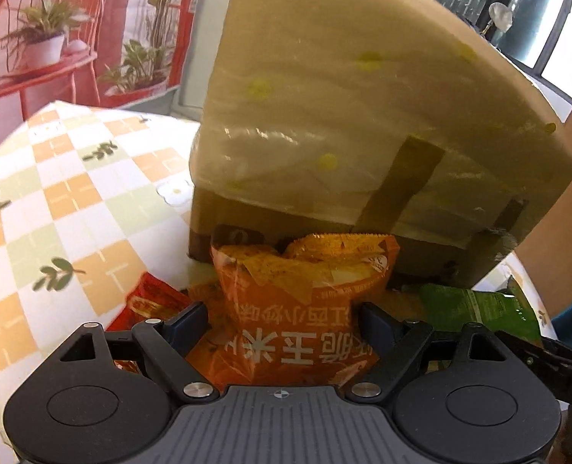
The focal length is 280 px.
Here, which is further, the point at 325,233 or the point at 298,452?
the point at 325,233

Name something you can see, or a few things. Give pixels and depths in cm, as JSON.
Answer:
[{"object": "taped box", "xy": [364, 134], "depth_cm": 13.9}, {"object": "orange snack bag", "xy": [303, 309], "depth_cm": 12.9}]

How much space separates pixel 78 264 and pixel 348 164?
0.210 metres

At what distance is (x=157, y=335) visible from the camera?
0.085 meters

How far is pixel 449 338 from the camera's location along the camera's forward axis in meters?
0.085

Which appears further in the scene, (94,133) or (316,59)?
(94,133)

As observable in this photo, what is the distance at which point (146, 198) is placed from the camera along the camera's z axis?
24.8cm

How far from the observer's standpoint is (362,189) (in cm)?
16.3

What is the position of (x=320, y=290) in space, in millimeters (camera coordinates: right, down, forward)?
(16, 28, 132)

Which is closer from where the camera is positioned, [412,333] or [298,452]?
[298,452]

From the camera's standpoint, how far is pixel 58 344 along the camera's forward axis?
0.135 meters

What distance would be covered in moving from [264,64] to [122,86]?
1.074 meters

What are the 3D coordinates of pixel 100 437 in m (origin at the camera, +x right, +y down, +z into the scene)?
(-0.037, 0.041, 0.036)

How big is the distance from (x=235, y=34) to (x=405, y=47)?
7.7 centimetres

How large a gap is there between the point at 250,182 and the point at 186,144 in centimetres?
20.9

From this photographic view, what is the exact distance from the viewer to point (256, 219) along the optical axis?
0.176 m

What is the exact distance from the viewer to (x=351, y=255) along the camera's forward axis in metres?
0.157

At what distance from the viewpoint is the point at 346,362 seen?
13.3cm
